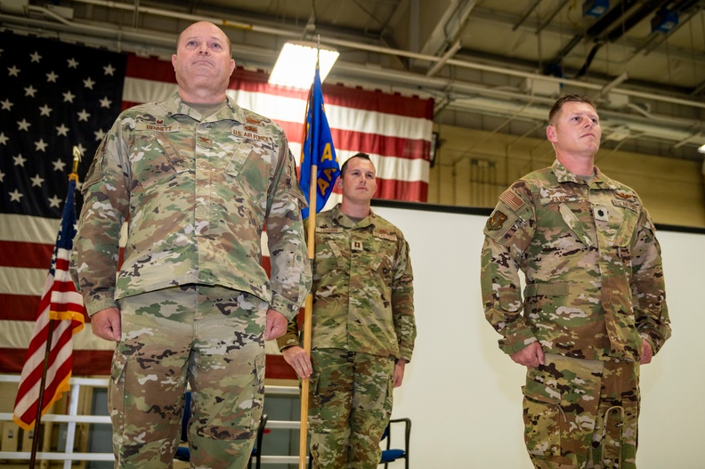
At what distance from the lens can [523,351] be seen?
2205mm

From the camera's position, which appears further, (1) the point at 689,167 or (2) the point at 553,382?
(1) the point at 689,167

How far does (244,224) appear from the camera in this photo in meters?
1.96

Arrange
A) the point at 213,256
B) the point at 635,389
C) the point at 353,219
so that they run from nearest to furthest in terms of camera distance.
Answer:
the point at 213,256, the point at 635,389, the point at 353,219

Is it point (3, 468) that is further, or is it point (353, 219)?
point (3, 468)

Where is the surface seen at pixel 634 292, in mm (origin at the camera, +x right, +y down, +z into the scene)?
(1031, 211, 2445)

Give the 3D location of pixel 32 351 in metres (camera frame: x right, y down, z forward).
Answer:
(-1.89, 0.69, 4.12)

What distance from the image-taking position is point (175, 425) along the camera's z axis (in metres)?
1.83

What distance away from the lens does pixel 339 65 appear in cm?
744

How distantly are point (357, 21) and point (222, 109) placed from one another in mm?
7190

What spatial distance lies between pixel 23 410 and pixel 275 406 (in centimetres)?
403

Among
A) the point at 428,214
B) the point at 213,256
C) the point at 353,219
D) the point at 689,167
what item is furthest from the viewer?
the point at 689,167

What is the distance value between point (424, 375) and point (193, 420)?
3.24 meters

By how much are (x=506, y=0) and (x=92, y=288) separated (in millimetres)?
7488

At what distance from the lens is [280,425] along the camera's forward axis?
515 cm

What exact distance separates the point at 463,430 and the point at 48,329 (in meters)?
2.81

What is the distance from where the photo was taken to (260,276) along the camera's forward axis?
1938 millimetres

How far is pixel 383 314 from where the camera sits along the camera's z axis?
301 centimetres

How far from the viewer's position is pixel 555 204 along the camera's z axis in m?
2.35

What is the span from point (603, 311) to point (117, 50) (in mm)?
6285

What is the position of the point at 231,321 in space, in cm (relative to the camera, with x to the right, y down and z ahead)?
(-32, 23, 184)

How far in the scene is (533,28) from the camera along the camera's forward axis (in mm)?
8697
